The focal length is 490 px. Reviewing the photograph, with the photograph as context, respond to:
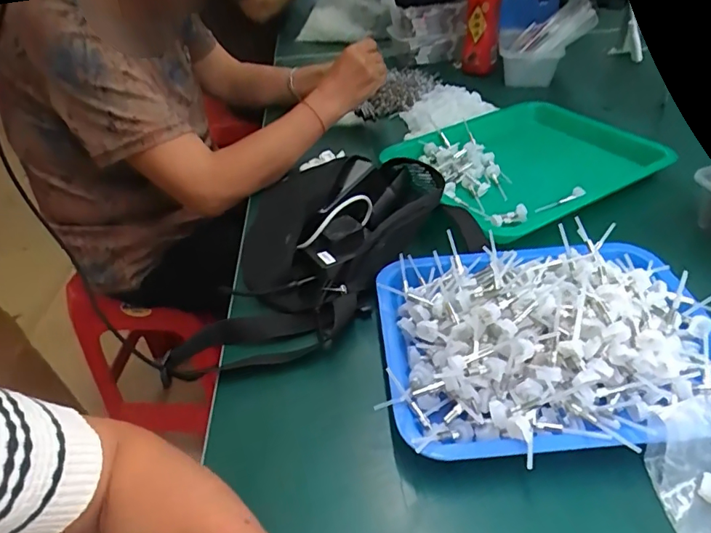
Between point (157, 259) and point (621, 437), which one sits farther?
point (157, 259)

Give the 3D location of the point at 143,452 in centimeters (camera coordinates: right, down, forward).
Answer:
(-13.7, 12.0, 31.9)

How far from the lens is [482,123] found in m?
0.77

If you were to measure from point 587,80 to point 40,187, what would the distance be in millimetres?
989

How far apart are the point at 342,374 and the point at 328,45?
1.01 meters

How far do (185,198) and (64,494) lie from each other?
0.52 metres

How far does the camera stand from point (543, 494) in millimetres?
360

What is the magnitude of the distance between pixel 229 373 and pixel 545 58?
831 mm

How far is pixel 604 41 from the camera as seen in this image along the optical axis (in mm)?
923

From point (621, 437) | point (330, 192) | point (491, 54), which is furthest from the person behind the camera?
point (491, 54)

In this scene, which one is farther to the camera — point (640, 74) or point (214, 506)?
point (640, 74)

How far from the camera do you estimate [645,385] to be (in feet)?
1.25

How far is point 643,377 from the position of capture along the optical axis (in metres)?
0.38

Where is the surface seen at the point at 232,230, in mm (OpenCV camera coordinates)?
(-196, -57, 785)

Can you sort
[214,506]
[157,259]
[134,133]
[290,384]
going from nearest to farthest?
1. [214,506]
2. [290,384]
3. [134,133]
4. [157,259]

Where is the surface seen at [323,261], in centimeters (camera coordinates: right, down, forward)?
(-3.3, -0.5, 51.2)

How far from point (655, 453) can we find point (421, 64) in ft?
3.18

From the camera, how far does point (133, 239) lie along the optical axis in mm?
825

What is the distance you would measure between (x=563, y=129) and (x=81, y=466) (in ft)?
2.49

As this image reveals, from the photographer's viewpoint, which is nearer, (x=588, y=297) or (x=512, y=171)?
(x=588, y=297)

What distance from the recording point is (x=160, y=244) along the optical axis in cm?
82.7

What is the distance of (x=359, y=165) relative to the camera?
630 millimetres

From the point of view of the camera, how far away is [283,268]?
1.735ft
